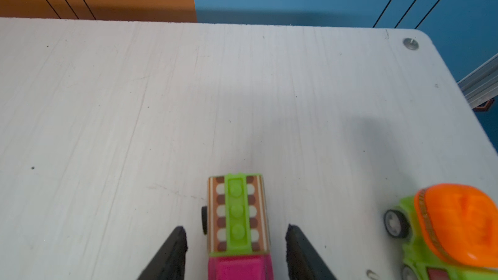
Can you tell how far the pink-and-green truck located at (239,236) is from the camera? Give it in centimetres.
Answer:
8.1 cm
